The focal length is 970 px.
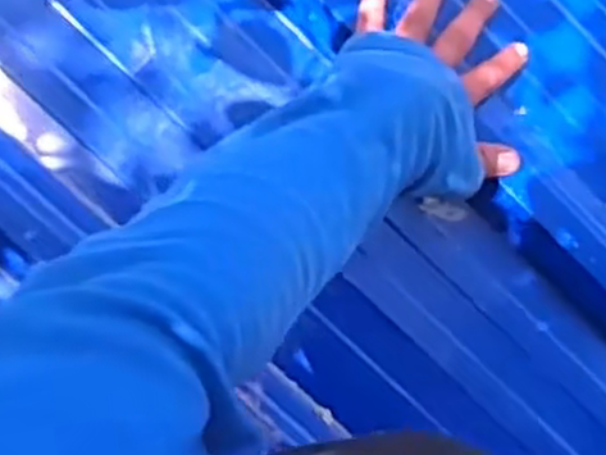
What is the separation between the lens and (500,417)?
692 mm

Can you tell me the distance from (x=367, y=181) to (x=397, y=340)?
0.746ft

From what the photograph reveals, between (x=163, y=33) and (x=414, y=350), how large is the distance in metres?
0.275

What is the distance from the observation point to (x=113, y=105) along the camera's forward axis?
0.691m

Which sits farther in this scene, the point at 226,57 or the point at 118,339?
the point at 226,57

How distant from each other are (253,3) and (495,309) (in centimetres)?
27.2

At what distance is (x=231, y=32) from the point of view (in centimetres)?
69.9

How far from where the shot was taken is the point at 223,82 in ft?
2.293

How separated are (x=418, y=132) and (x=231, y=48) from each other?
0.645ft

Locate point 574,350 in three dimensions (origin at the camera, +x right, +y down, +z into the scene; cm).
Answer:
(20.0, 9.1, 69.7)

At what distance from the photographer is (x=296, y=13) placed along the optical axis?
27.08 inches

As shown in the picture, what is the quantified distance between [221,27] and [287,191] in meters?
0.288

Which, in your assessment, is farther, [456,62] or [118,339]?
[456,62]

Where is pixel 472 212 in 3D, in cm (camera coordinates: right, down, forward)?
(12.2, -1.2, 69.8)

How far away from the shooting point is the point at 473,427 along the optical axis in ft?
2.273

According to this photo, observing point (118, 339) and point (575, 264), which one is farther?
point (575, 264)

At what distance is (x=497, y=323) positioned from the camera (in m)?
0.698

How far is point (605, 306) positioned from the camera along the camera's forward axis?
2.239ft

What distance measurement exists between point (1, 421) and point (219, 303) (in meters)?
0.084

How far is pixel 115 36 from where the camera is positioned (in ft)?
2.299

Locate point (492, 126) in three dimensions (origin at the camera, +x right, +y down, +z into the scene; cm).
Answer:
(13.7, -7.4, 69.9)
